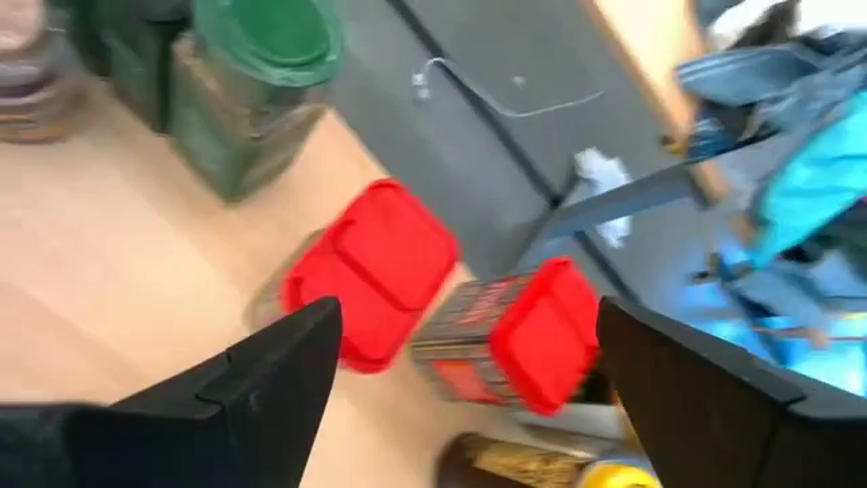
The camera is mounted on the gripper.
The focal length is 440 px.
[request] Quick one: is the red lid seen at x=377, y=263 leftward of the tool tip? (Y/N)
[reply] Y
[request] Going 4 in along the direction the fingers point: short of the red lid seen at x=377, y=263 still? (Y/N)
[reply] N
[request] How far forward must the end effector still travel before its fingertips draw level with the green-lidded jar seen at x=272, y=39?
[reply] It's 0.046 m.
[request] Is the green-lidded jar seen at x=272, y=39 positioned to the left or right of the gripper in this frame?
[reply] Left, that's it.
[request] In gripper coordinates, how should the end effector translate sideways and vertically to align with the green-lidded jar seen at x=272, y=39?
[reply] Move the gripper 0.058 m to the left and 0.065 m up.
